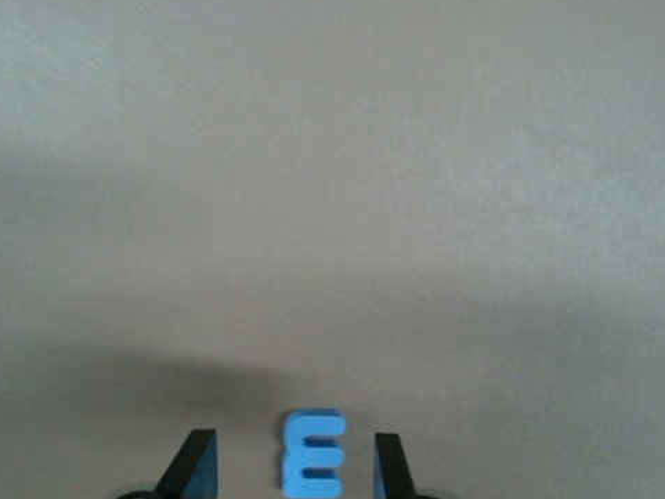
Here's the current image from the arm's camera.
### Tell me how far into the scene the point at (376,214) sits, measured from the camera. Reply in plain English.
It's about 0.211 m away.

### what depth is the point at (130,141) at
Reply in plain English.
It's roughly 0.200 m from the lens.

### Depth estimate for the point at (588,10), please. Reply in plain English.
Approximately 0.211 m.

### Please report the distance between the lens and the point at (292,357). Reply in plain English.
Somewhere near 0.214 m.

### Tell me how far it is between the point at (588,10) and the point at (76,448). Reply in plain English.
Somewhere around 0.265 m.

### Find out if the point at (76,448) is farther than 0.27 m from the camera
Write 1 for yes and 0 for no.
0

